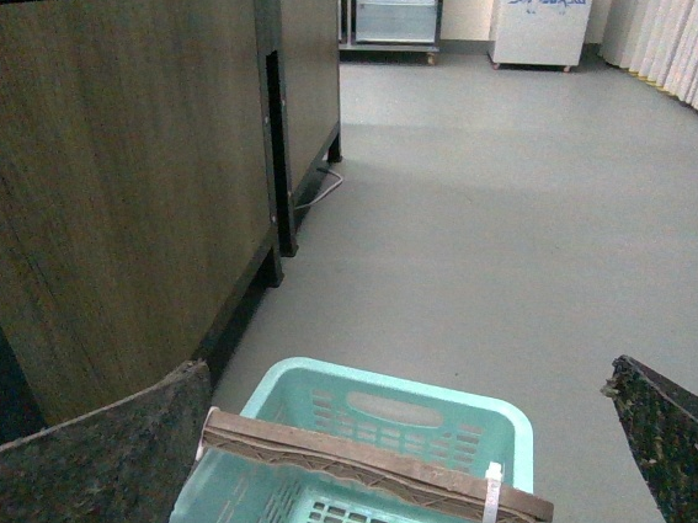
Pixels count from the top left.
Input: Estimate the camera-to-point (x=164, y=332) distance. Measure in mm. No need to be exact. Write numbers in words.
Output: Five hundred fifty-four millimetres.
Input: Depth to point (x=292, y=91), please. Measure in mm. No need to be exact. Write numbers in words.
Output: One thousand fourteen millimetres.
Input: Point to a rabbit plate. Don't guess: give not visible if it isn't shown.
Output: not visible
